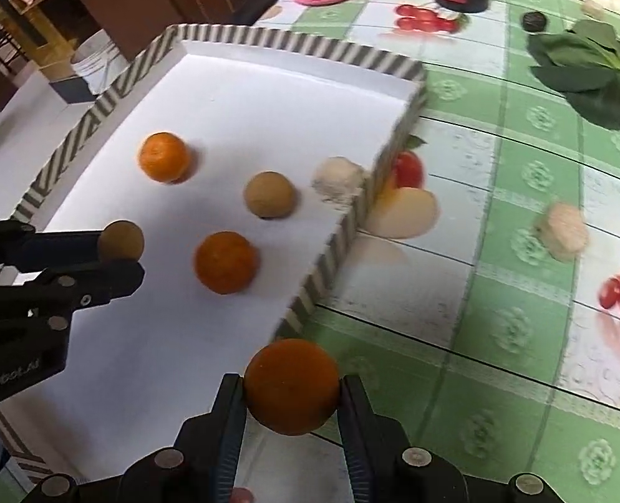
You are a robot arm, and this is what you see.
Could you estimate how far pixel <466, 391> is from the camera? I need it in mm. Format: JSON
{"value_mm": 160}

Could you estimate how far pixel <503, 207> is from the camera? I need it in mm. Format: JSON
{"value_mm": 195}

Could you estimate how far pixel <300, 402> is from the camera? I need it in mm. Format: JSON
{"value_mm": 101}

